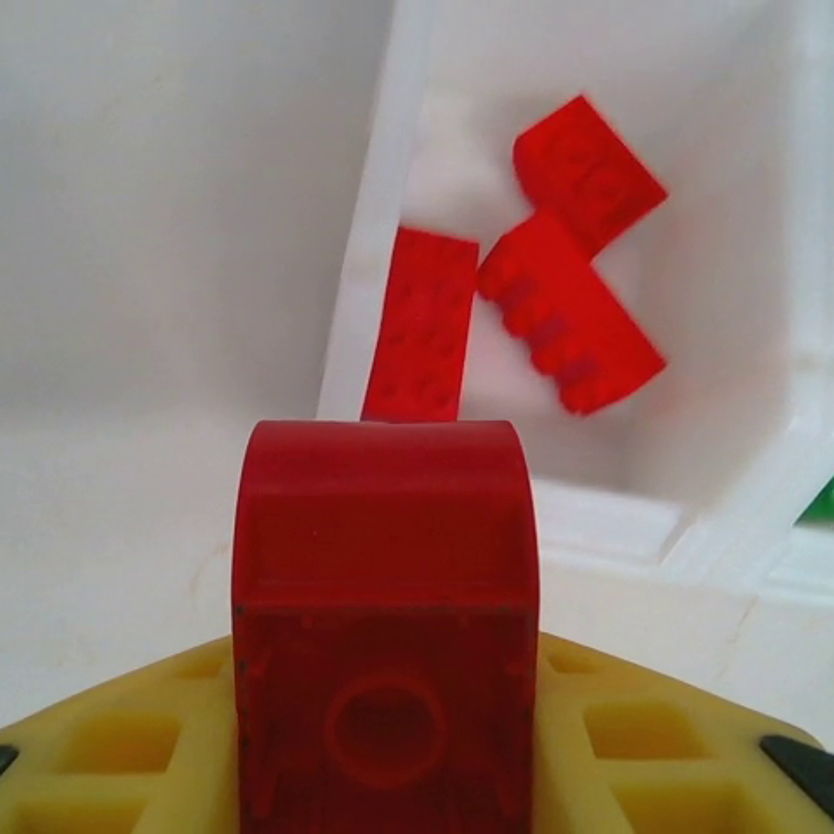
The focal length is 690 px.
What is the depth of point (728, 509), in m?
0.188
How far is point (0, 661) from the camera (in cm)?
20.0
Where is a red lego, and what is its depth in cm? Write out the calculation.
Location: (386, 574)
Endpoints: (233, 628), (536, 628)
Apparent span = 536 − 233 = 303 px
Actual span ≈ 3.1 cm
Depth = focal length × actual span ÷ apparent span = 690 × 3.1 ÷ 303 = 7.1 cm
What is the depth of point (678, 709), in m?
0.069
